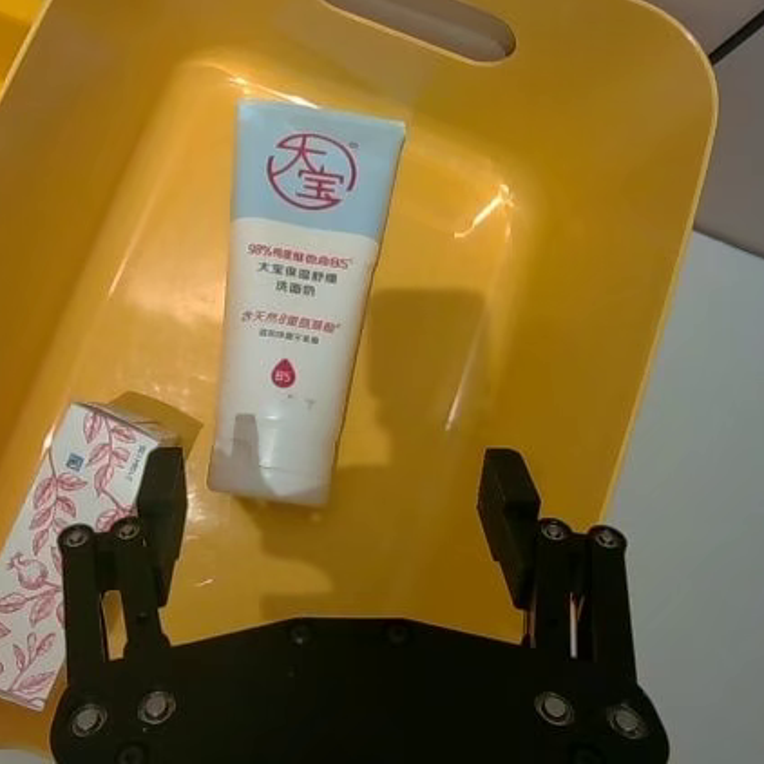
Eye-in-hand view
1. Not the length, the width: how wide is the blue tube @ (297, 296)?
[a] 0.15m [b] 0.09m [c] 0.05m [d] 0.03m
[c] 0.05m
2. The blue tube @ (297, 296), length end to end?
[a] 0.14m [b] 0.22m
[a] 0.14m
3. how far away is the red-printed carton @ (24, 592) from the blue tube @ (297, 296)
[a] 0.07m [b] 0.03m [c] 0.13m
[c] 0.13m
